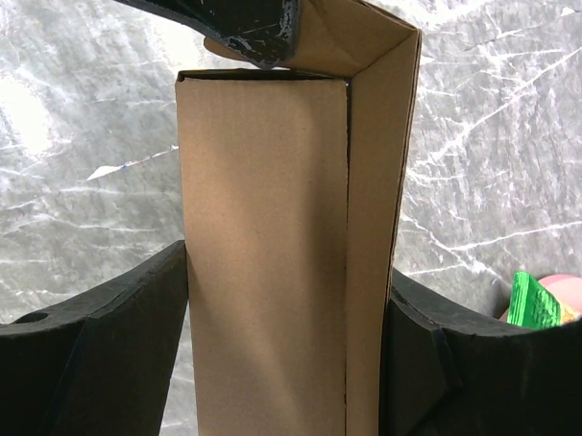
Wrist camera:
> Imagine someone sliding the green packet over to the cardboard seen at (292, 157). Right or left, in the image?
Left
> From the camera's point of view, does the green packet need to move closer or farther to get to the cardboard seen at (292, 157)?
Closer
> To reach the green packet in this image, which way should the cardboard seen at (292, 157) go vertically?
Down
